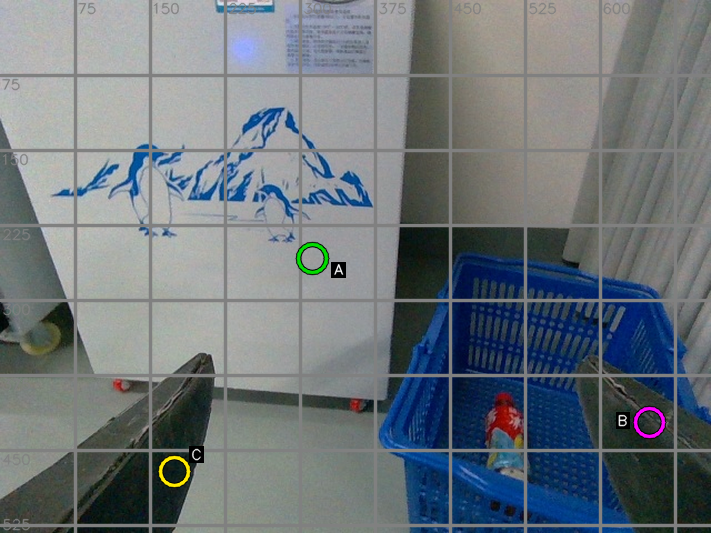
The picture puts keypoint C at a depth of 8.2 cm.
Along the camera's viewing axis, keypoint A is 63.4 cm out.
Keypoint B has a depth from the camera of 7.8 cm.
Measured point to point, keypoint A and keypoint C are 55.6 cm apart.
